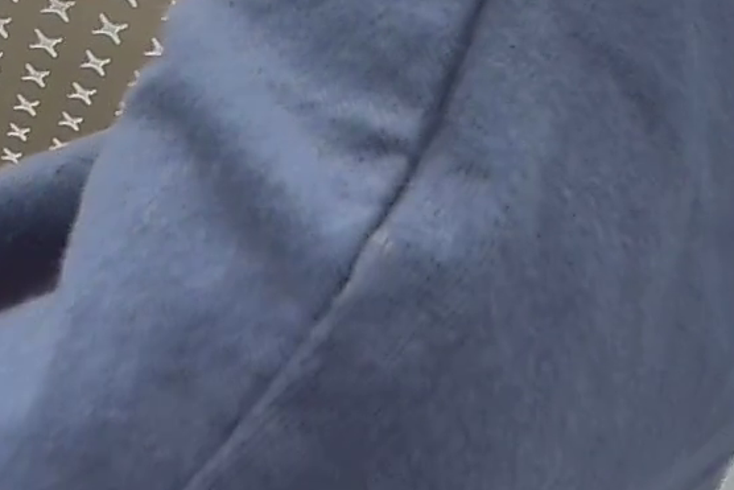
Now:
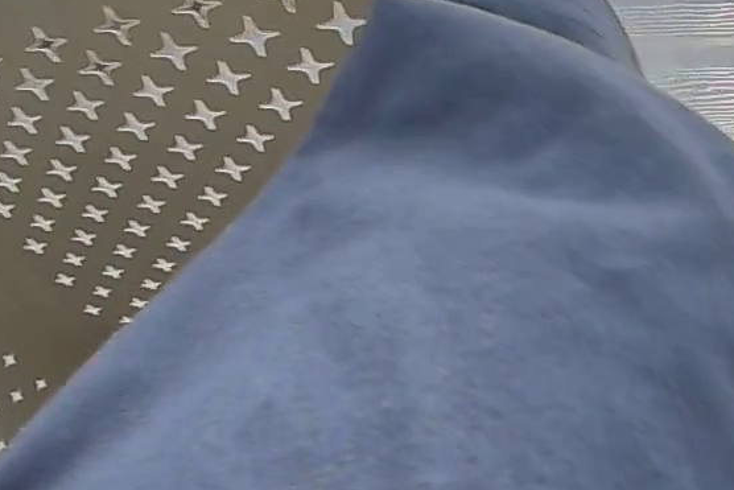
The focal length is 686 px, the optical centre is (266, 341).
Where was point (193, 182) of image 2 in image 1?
hidden
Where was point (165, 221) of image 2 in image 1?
hidden
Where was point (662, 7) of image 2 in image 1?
out of view
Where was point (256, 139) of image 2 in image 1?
hidden
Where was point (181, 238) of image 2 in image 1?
hidden
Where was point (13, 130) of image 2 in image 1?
out of view
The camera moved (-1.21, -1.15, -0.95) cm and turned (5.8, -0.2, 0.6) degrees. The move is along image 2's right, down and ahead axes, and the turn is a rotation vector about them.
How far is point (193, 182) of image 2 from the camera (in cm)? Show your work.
Same point in image 1: hidden, so can't triangulate
Estimated depth ≈ 37.7 cm
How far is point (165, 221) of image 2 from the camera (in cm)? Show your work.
Same point in image 1: hidden, so can't triangulate
Estimated depth ≈ 41.2 cm
